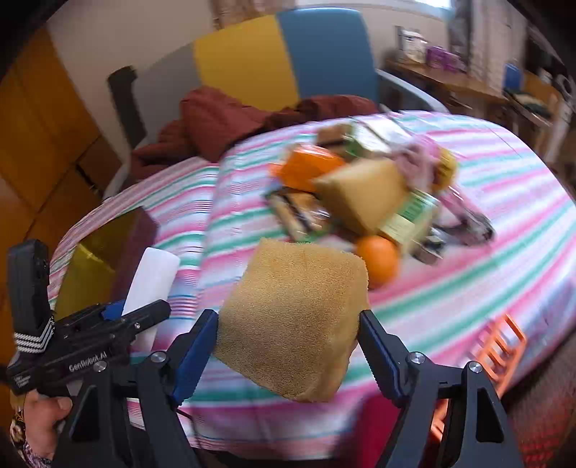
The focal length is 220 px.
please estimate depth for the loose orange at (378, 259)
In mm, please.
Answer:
~187 millimeters
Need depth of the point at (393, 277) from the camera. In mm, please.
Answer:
~193 millimeters
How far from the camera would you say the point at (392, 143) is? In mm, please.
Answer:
~221 millimeters
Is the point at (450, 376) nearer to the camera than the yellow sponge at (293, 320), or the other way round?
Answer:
The point at (450, 376)
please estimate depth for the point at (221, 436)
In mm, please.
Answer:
~155 millimeters
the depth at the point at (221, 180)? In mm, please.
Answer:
~377 millimeters
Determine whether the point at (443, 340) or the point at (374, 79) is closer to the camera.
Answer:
The point at (443, 340)
